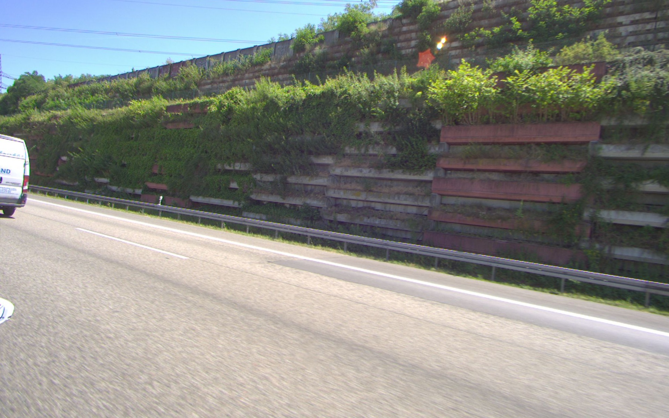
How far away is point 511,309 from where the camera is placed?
7.34 m

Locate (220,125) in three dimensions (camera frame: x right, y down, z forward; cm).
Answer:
(-849, -653, 2521)

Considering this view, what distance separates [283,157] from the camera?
67.3ft

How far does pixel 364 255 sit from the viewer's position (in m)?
14.9

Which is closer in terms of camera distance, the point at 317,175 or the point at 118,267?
the point at 118,267

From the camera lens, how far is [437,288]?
8.83m

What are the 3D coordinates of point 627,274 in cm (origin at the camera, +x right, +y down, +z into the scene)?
(1018, 189, 1202)

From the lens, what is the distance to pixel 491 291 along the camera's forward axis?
9.40m

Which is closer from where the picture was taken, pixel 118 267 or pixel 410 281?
pixel 118 267

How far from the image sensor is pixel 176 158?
89.0ft

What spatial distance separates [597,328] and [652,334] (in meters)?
1.19

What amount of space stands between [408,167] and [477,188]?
345 cm

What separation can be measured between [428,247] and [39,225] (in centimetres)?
1481

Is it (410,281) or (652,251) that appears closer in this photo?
(410,281)

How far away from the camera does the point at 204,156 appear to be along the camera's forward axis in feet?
82.3

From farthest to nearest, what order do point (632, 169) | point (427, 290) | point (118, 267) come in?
point (632, 169), point (427, 290), point (118, 267)

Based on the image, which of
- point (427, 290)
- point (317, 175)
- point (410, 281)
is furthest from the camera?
point (317, 175)

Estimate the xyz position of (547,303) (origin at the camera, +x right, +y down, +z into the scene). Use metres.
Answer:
(5.26, 2.04, 8.55)

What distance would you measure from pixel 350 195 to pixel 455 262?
656 cm

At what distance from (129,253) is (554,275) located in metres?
12.1

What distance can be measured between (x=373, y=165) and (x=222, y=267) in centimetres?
1176

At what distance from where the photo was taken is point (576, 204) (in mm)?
13261

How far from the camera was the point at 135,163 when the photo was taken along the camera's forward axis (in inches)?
1179
